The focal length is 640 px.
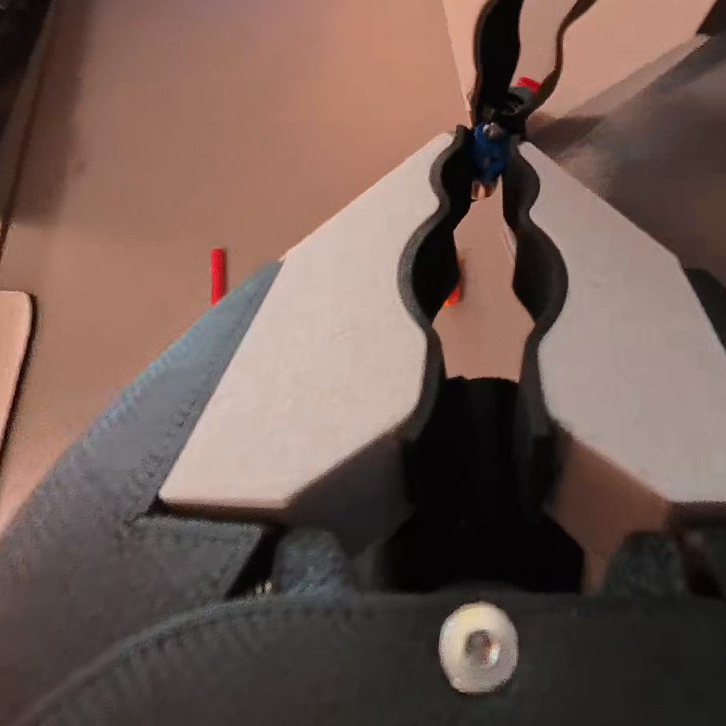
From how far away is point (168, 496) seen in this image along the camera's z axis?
0.242 ft

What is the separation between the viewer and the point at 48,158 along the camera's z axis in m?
0.47

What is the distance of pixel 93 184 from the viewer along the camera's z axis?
0.40m

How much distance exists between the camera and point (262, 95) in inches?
10.82

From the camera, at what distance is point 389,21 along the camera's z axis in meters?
0.22

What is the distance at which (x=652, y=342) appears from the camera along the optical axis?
77mm

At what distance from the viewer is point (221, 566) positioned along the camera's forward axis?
0.223 feet

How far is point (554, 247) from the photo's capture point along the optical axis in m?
0.09
